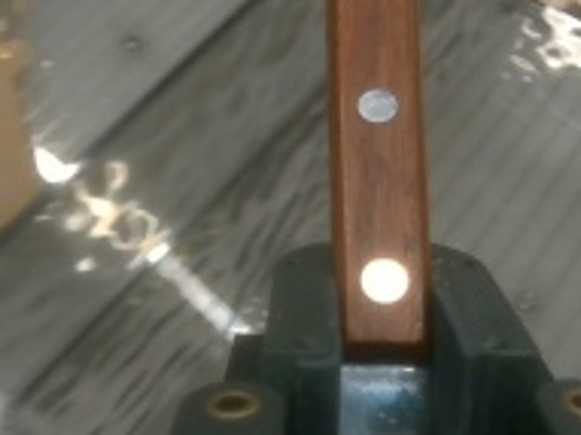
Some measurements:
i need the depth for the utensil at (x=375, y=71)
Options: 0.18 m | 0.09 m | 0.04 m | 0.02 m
0.09 m
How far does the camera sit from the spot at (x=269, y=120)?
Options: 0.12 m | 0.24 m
0.24 m
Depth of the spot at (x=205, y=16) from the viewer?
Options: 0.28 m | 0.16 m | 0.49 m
0.28 m
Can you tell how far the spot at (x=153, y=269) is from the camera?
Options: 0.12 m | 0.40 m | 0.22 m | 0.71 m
0.22 m
